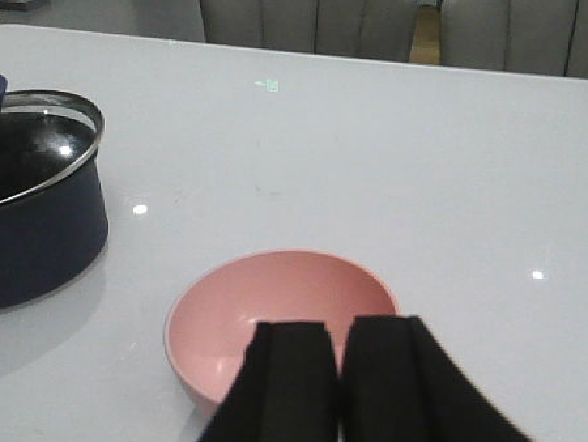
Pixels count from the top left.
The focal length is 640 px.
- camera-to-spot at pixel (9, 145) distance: 474 millimeters
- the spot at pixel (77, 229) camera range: 483 millimeters
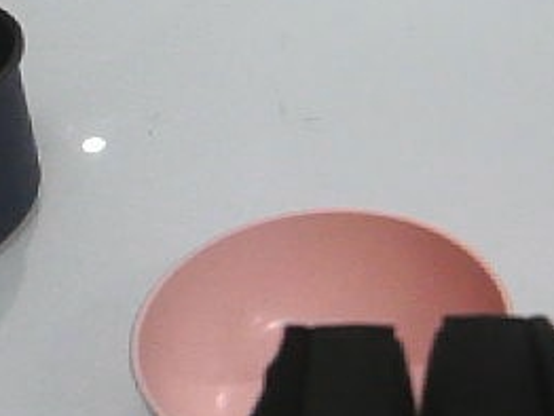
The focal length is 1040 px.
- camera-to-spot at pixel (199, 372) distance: 404 millimeters
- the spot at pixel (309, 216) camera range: 422 millimeters
